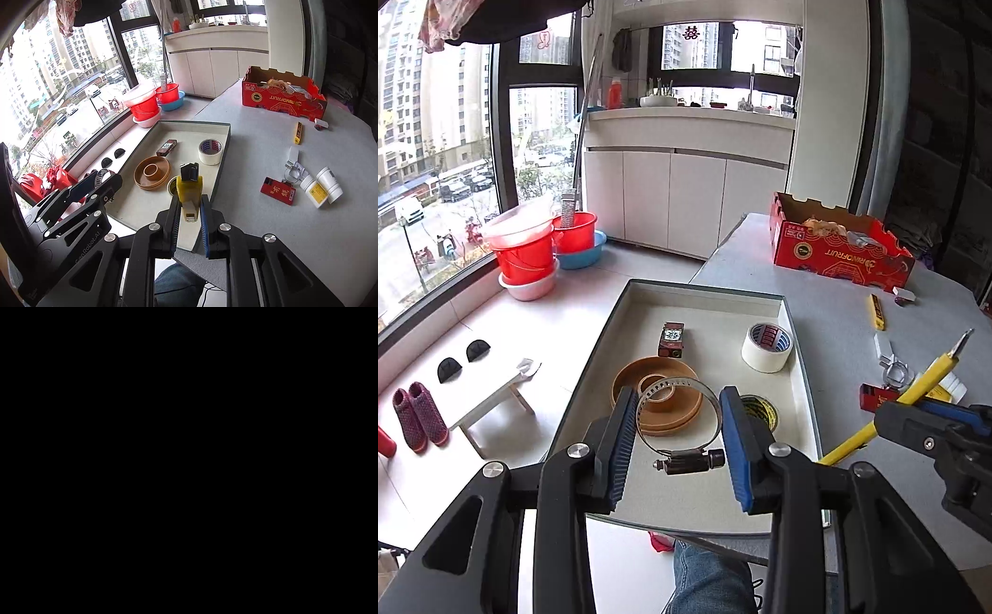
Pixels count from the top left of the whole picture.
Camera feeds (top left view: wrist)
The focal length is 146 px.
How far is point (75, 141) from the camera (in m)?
1.169
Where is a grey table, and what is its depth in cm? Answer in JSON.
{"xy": [272, 224], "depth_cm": 20.2}
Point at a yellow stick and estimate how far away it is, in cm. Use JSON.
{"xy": [299, 133], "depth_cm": 30.8}
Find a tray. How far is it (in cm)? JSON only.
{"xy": [193, 122], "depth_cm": 36.7}
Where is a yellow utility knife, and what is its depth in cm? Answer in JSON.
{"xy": [189, 188], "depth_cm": 9.9}
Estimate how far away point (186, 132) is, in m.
0.390
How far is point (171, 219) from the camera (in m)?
0.084
